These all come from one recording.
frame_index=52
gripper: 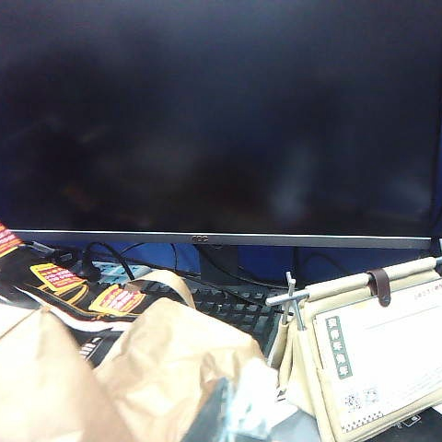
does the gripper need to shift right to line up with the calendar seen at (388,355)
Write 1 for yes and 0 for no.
1

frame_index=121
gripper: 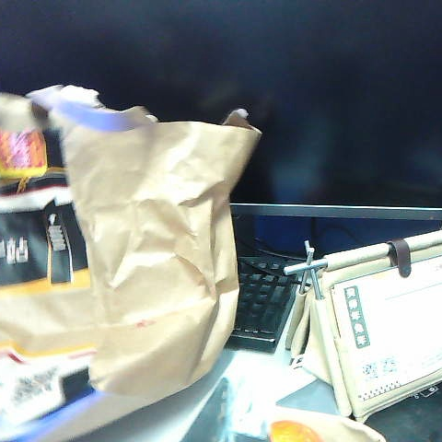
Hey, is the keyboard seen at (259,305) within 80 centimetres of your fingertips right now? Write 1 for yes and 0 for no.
1

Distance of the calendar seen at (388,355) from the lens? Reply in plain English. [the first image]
Looks like 43.2 centimetres.

